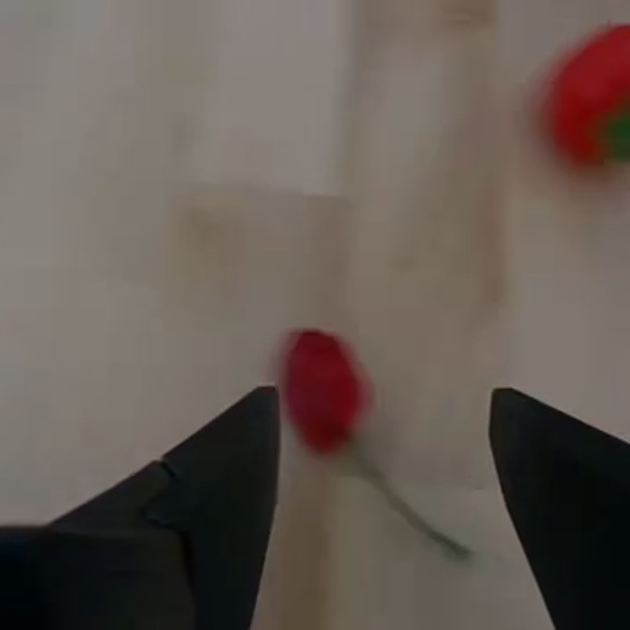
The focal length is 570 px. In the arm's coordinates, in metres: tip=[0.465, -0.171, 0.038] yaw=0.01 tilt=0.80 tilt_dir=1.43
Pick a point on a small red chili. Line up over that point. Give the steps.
Small red chili: at (322, 389)
Where the gripper would land: (356, 455)
Gap right in the picture ≈ -0.009 m
Gap up in the picture ≈ 0.013 m
Picture right, in the arm's axes = (cos(yaw), sin(yaw)) = (cos(0.01), sin(0.01)) = (1.000, 0.010)
Picture up, in the arm's axes = (-sin(yaw), cos(yaw)) = (-0.010, 1.000)
Move = gap right · picture right + gap up · picture up = -0.009 · (1.000, 0.010) + 0.013 · (-0.010, 1.000) = (-0.009, 0.013) m
Goal = tip + move = (0.465, -0.171) + (-0.009, 0.013) = (0.456, -0.158) m
Length of the move = √((-0.009)² + 0.013²) = 0.016 m
Already lined up (within 0.02 m)? 0.016 < 0.02, so yes
